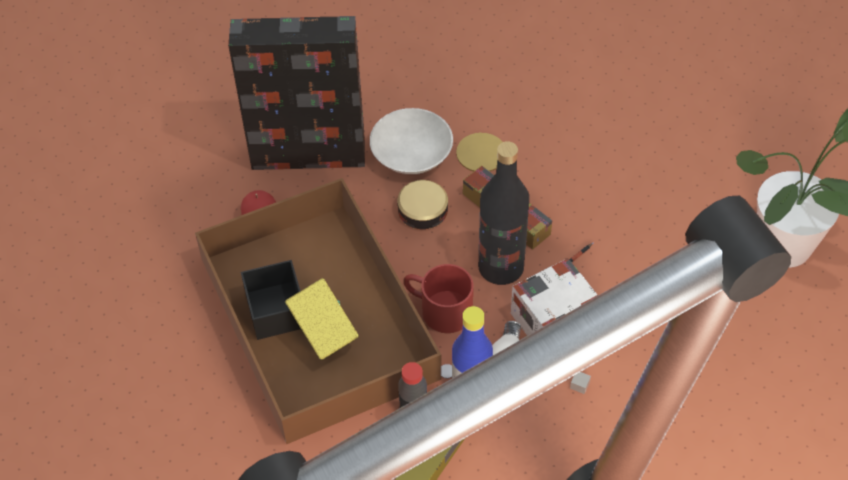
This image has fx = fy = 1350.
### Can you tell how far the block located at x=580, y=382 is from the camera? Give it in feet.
7 ft

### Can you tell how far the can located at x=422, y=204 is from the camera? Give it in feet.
7 ft

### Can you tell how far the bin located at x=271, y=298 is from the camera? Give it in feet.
7 ft

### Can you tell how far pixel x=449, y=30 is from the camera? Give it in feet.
8 ft

